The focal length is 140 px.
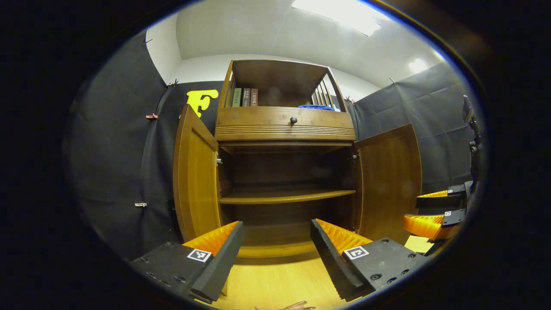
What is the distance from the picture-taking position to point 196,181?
0.878 feet

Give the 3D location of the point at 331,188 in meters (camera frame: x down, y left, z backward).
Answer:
(0.183, -0.288, -0.626)

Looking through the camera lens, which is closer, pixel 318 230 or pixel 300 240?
pixel 318 230

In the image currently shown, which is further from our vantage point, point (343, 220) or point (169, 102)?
point (169, 102)

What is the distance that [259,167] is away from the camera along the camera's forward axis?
0.815m

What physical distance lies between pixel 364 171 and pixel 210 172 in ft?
1.857

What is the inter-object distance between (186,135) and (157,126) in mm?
979

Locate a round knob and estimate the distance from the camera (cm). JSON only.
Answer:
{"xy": [294, 119], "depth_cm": 49.3}

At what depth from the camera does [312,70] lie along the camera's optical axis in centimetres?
70.9

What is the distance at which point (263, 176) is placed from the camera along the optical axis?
2.660 feet

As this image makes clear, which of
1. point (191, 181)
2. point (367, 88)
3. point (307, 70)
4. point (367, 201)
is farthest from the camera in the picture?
point (367, 88)

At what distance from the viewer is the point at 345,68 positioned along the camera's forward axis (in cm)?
171.2

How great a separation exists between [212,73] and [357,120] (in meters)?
1.682

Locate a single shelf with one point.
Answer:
(284, 196)

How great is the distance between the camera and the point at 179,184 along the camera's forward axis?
0.183 m

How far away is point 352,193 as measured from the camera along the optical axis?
49.9 centimetres

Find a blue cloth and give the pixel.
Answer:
[316,106]

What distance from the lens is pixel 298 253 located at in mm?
447

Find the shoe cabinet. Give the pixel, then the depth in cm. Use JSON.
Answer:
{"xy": [284, 172], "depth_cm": 82.6}

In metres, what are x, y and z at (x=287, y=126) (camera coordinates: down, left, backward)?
(-0.126, -0.053, -0.504)

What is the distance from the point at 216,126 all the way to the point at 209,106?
25.21 inches
